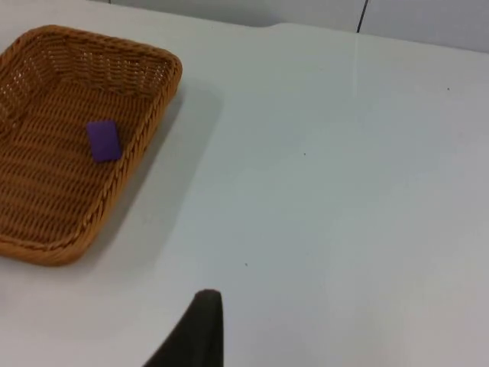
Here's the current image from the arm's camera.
Input: Is the purple block seen at 102,131 narrow enough for the robot's fingers, which open to 1 centimetre? Yes or no?
Output: no
Input: Camera directions only: what left/right, up/down and forward/back move takes the purple block seen at 102,131 to the wicker weave seen at 66,78?
Output: 7.1 centimetres to the left, 7.9 centimetres up, 8.9 centimetres forward
